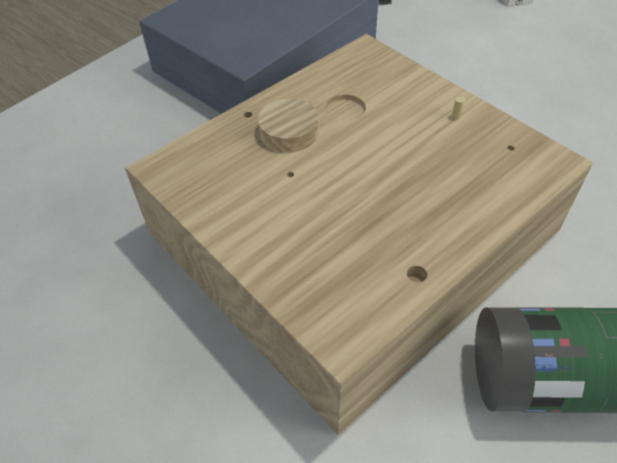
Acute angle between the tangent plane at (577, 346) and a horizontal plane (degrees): 14
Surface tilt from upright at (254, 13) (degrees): 90
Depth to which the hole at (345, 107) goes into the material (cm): 0.4
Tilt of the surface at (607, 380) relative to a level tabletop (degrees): 48
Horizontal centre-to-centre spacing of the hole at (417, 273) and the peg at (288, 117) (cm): 12.6
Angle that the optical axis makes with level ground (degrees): 51
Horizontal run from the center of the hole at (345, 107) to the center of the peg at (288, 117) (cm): 4.2
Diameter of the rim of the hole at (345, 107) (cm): 2.6
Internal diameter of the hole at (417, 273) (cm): 1.0
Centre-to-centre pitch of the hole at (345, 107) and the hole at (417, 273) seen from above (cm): 13.4
